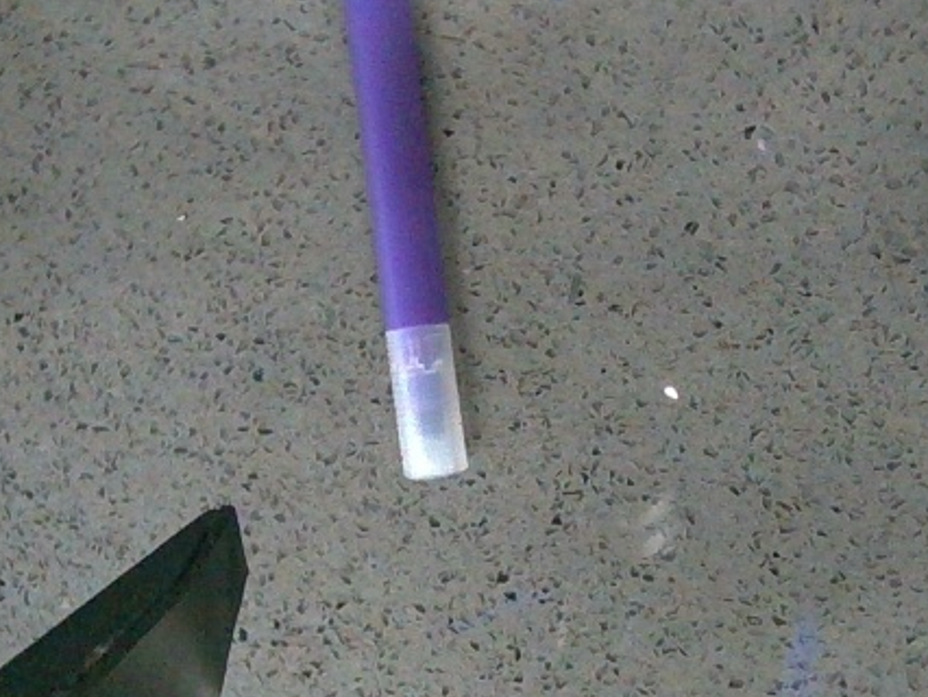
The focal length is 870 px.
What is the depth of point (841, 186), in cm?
19.5
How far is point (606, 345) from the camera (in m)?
0.20
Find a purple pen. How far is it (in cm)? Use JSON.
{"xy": [384, 55], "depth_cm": 19.6}
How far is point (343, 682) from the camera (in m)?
0.21
